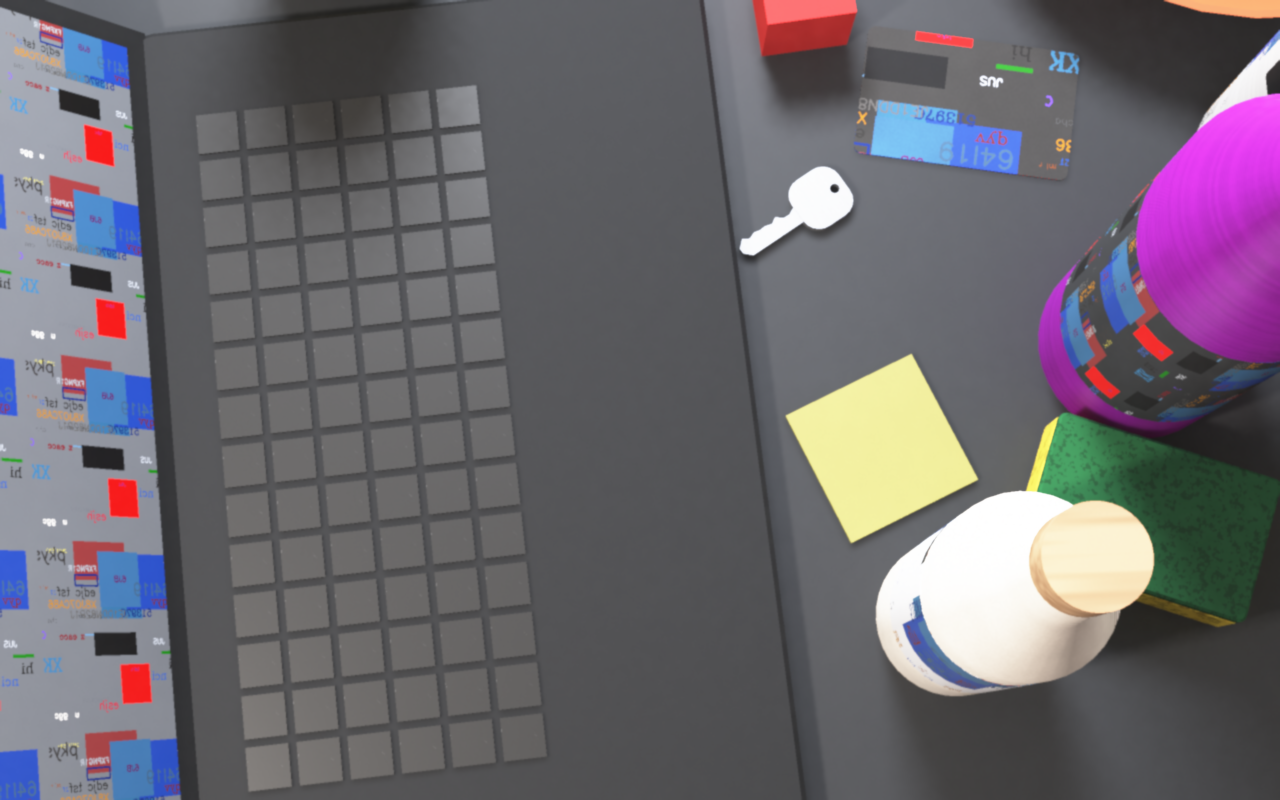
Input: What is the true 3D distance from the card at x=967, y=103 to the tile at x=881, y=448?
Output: It comes to 14.6 cm.
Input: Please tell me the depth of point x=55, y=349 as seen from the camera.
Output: Roughly 70.2 cm from the viewpoint.
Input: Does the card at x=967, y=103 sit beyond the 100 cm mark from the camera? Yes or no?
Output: No.
